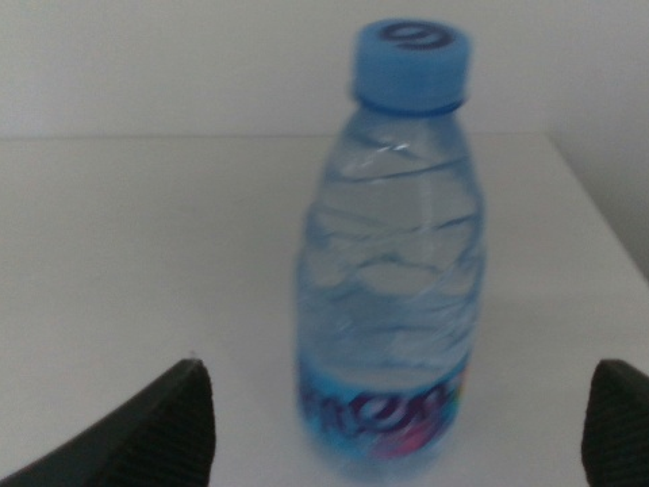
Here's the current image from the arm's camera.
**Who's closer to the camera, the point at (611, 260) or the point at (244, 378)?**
The point at (244, 378)

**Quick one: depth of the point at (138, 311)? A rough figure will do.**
0.32 m

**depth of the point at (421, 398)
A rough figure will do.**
0.21 m

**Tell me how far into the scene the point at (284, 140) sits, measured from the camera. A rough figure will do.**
0.48 m

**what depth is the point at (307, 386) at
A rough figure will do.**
0.22 m

